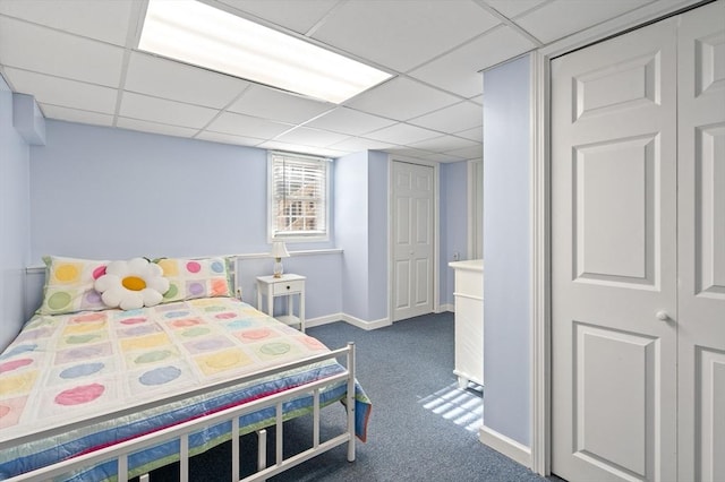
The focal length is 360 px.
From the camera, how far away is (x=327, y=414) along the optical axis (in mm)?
2457

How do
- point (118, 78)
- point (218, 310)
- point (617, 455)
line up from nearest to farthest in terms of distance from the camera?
point (617, 455), point (118, 78), point (218, 310)

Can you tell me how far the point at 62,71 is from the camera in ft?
6.94

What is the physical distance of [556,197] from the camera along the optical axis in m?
1.84

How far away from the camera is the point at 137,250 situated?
3.46 metres

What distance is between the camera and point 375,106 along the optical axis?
2.75 meters

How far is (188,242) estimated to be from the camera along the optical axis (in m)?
3.75

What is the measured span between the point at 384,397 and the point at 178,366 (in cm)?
152

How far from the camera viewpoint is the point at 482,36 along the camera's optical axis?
1745mm

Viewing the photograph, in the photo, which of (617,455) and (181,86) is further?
(181,86)

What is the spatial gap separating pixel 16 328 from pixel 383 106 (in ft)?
10.4

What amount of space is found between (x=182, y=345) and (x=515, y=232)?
6.60 ft

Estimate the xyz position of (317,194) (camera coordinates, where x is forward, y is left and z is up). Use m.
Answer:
(4.81, 0.60, 0.63)

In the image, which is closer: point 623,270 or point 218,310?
point 623,270

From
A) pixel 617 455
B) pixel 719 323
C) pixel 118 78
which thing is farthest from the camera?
pixel 118 78

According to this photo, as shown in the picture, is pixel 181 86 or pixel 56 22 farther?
pixel 181 86

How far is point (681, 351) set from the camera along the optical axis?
1474 millimetres

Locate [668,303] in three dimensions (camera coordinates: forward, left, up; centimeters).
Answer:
(150, -129, -26)

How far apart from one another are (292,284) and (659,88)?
3.45 m

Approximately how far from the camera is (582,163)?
175cm

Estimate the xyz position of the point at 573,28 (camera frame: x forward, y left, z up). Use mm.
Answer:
(1656, -979, 984)

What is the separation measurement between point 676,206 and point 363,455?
6.39 feet

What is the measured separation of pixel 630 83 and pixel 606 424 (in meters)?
1.57
